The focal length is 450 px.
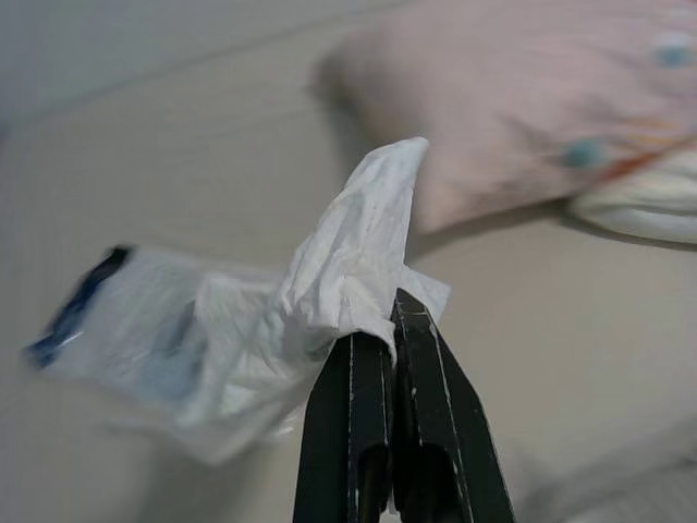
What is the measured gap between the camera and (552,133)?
16.14 inches

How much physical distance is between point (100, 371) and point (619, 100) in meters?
0.588

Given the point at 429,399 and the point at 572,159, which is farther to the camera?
the point at 572,159

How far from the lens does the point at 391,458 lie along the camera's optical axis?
6.9 centimetres

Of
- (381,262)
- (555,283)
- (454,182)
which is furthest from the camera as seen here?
(555,283)

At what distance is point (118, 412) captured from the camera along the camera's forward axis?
0.456 m

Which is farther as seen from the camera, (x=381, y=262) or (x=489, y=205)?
(x=489, y=205)

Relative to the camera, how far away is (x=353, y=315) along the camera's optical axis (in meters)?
0.082

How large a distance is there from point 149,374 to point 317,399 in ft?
1.509

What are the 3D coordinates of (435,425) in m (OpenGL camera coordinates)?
(0.012, -0.024, -0.066)

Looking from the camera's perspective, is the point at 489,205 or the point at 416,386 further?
the point at 489,205

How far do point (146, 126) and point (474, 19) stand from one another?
1.878 feet

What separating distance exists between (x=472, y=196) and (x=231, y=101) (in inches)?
20.96

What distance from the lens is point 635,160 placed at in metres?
0.430

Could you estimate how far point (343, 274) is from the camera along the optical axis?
0.299 feet

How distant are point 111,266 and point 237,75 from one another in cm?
42.5

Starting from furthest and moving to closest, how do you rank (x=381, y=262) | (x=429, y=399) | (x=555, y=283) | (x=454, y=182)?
(x=555, y=283) > (x=454, y=182) > (x=381, y=262) > (x=429, y=399)

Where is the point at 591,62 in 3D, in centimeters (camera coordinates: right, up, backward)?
(22.8, 18.9, -42.3)

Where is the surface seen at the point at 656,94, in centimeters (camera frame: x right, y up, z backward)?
(28.4, 15.7, -41.7)

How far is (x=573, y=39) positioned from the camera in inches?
17.26

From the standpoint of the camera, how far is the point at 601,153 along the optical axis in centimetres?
42.2

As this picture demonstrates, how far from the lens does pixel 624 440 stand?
387mm

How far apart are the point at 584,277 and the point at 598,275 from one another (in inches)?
0.58
